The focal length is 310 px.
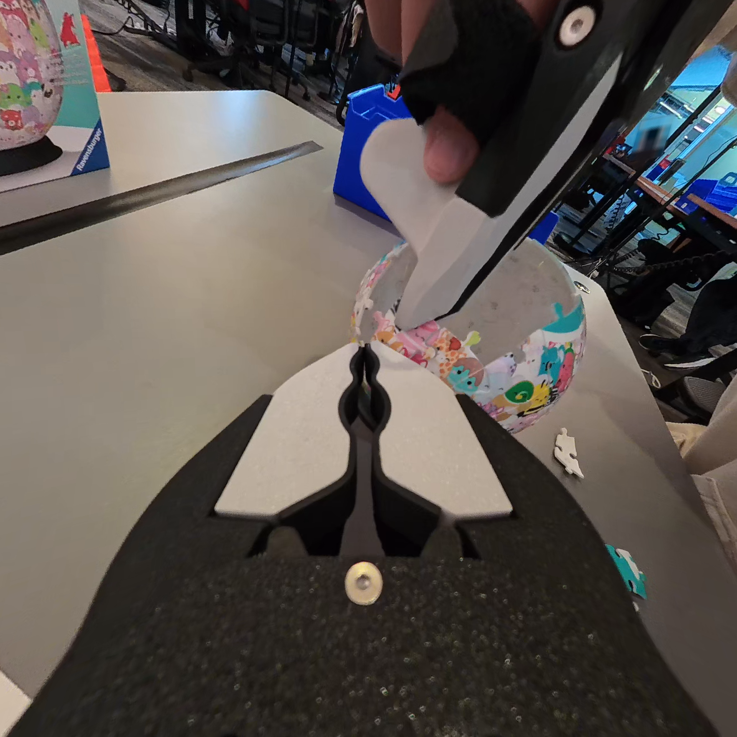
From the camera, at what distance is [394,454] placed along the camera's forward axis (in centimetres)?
7.6

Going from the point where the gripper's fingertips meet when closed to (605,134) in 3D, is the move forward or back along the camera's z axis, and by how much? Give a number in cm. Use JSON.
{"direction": "back", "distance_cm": 3.7}

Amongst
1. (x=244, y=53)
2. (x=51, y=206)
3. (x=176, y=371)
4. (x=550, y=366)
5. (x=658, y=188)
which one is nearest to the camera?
(x=550, y=366)

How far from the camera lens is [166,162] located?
31.1cm

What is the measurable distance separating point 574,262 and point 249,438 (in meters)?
3.71

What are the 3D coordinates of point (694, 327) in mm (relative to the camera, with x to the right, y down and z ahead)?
(2328, -292, 2208)

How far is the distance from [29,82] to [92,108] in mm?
43

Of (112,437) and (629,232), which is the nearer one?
(112,437)

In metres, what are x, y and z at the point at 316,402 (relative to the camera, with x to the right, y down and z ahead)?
(-0.016, 0.010, 0.092)

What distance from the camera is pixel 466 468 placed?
2.85 inches

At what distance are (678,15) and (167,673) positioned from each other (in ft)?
0.51

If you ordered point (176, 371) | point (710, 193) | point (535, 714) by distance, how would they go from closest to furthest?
point (535, 714), point (176, 371), point (710, 193)

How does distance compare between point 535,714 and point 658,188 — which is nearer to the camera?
point 535,714

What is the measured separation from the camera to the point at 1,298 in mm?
170

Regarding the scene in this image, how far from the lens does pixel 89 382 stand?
160mm

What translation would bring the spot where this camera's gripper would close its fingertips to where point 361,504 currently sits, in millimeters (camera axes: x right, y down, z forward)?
(-3, 87, 31)

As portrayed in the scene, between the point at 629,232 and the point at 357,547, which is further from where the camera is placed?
the point at 629,232

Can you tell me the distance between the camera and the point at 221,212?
0.29 meters

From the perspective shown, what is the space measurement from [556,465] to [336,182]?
408 millimetres

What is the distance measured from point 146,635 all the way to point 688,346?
10.660 ft

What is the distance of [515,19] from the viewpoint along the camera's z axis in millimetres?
67

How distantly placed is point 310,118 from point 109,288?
57.6 centimetres

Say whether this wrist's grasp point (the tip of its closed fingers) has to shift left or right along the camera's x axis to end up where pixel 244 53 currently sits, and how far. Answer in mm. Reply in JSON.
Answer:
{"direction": "left", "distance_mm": 960}

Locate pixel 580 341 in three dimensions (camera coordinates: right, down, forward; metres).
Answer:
(0.099, -0.013, 0.143)

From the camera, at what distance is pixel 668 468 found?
12.38 inches

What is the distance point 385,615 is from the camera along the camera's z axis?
4.6cm

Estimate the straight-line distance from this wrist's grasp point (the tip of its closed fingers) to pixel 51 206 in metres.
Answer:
0.26
